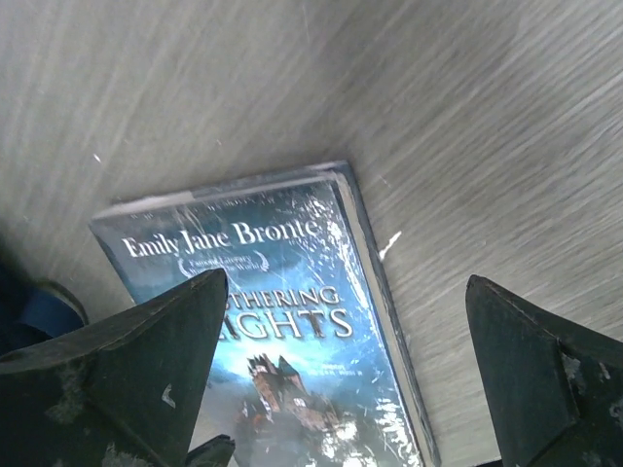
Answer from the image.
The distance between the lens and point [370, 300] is 0.199 m.
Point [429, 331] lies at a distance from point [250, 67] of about 0.154 m.
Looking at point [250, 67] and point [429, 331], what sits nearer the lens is point [250, 67].
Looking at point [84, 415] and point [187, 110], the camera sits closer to point [84, 415].
